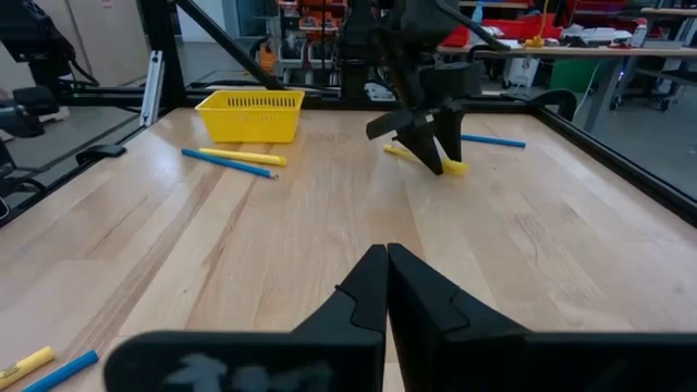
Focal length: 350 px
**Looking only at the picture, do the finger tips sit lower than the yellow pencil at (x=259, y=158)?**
yes

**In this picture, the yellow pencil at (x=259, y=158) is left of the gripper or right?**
left

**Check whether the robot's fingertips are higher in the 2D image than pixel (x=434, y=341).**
yes

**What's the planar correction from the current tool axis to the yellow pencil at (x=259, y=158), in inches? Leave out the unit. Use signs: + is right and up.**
[-5.4, -2.6]

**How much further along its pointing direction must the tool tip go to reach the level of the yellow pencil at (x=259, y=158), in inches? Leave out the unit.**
14.8

